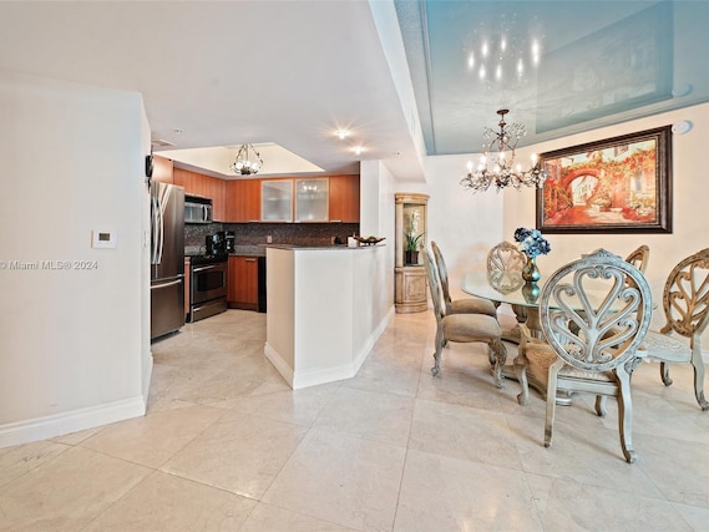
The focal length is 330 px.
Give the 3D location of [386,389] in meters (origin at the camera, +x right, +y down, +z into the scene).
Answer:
(0.25, 0.98, 2.65)

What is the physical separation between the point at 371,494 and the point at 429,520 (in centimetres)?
27

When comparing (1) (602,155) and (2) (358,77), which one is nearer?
(2) (358,77)

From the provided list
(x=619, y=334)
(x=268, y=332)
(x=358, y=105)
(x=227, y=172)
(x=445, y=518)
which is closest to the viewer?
(x=445, y=518)

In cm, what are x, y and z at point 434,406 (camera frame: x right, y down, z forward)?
(56, 101, 239)

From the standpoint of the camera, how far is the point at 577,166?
14.6 ft

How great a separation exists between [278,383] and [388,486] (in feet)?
4.47

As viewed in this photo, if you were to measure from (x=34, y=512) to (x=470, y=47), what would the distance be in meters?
3.64

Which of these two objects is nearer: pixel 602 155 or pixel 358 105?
pixel 358 105

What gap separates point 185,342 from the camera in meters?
3.70

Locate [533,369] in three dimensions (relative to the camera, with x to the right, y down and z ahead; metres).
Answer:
(1.17, 0.68, 2.24)

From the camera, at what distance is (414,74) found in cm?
289

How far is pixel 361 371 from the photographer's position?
2.97 m

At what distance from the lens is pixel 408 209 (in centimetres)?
539

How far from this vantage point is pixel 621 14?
2.13m

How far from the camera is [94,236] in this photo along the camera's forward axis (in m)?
1.98

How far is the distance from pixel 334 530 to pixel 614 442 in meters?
1.75

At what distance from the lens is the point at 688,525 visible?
4.75 feet

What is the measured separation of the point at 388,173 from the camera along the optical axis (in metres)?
4.67

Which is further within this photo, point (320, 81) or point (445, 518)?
point (320, 81)

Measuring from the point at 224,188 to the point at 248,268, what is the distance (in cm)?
149

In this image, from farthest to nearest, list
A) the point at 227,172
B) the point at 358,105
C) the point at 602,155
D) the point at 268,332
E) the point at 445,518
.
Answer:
1. the point at 227,172
2. the point at 602,155
3. the point at 268,332
4. the point at 358,105
5. the point at 445,518

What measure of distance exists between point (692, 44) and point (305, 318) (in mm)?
3492
